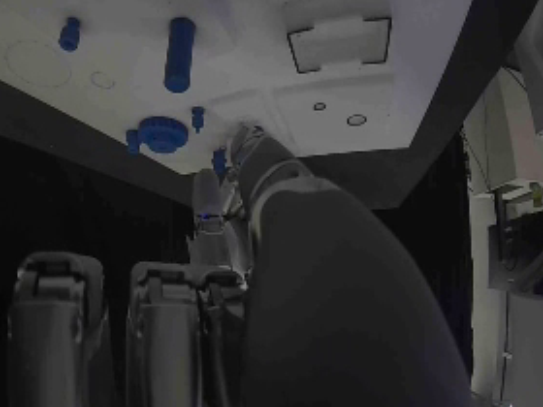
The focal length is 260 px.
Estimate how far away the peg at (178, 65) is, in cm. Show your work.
Real span ≈ 4.1 cm
Edge pixels: (176, 92), (183, 19)
Apparent span = √((183 − 176)² + (92 − 19)²) = 73 px
Distance = focal length × real span / apparent span = 260 × 4.1 / 73 = 14.6 cm
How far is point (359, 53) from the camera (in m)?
0.158
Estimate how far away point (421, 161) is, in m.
0.392
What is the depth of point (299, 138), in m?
0.331
